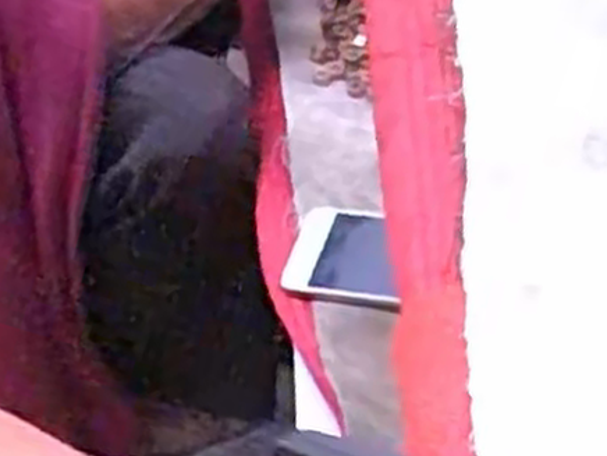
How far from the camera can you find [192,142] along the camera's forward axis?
738mm

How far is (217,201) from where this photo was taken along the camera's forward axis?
2.445ft

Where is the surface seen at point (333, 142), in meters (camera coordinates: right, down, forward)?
(0.020, -0.055, 0.719)

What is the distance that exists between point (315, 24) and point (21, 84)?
208 mm

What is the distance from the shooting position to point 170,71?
2.436 feet

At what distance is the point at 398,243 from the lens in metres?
0.376

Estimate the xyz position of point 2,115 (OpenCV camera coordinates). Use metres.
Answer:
(-0.196, -0.073, 0.765)

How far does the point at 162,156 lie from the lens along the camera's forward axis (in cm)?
74.4

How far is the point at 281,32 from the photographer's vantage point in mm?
819

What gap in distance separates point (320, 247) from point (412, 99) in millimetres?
260

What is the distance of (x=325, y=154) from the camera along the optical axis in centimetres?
71.0

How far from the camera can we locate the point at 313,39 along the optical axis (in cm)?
80.0

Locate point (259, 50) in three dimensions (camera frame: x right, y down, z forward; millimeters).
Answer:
(-27, -116, 747)

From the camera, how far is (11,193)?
79.7 cm
